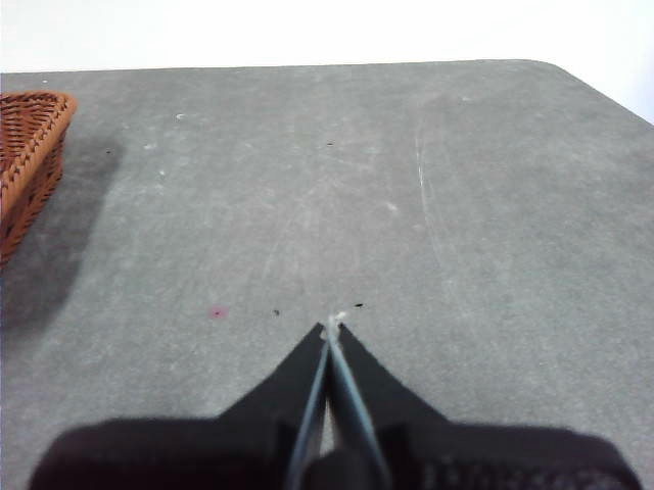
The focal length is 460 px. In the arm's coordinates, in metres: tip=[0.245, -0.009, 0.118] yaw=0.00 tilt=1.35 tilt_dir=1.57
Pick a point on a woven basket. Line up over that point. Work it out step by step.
Woven basket: pixel (28, 149)
Spot straight below the gripper: below the picture
Gap right in the picture ≈ -0.219 m
Gap up in the picture ≈ 0.214 m
Picture right, in the arm's axes = (cos(yaw), sin(yaw)) = (cos(0.00), sin(0.00)) = (1.000, 0.000)
Picture up, in the arm's axes = (-sin(yaw), cos(yaw)) = (0.000, 1.000)
Move = gap right * picture right + gap up * picture up = -0.219 * (1.000, 0.000) + 0.214 * (0.000, 1.000) = (-0.219, 0.214) m
Goal = tip + move = (0.245, -0.009) + (-0.219, 0.214) = (0.026, 0.205) m
Length of the move = sqrt((-0.219)^2 + 0.214^2) = 0.306 m
Lined up before moving (within 0.02 m)? 0.306 >= 0.02, so no
